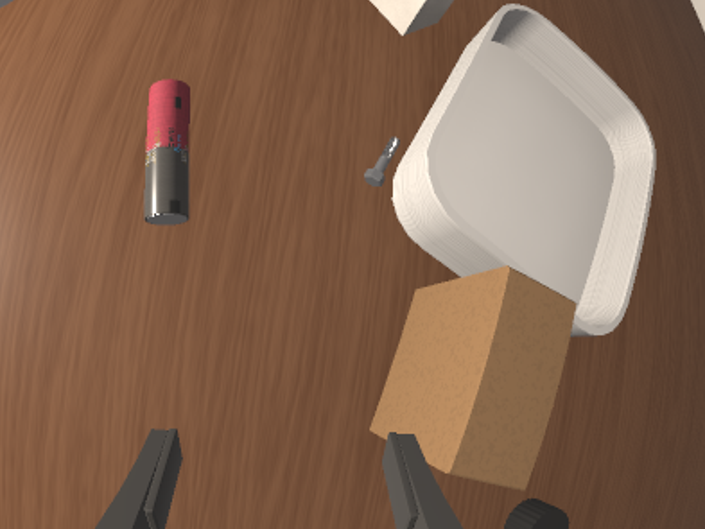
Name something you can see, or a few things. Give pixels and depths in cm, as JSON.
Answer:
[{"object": "tray", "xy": [533, 169], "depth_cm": 26.4}, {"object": "box", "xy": [479, 373], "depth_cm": 14.2}, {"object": "bolt", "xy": [381, 165], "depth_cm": 22.4}, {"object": "battery", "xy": [167, 153], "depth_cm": 17.9}]

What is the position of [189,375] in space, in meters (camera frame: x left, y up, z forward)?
(0.074, -0.051, 0.186)

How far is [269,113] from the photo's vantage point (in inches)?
8.63

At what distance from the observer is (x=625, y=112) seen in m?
0.268

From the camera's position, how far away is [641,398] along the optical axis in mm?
273

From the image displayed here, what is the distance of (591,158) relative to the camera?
28.6 cm

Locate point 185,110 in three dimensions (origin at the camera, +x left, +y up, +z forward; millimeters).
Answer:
(78, 75, 190)

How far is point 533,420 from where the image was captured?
0.477ft

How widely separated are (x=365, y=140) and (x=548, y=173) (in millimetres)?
128

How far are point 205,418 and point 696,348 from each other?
1.323 ft

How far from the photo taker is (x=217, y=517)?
0.177 meters

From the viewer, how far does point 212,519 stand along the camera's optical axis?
0.176 meters

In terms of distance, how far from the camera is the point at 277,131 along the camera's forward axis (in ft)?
0.717
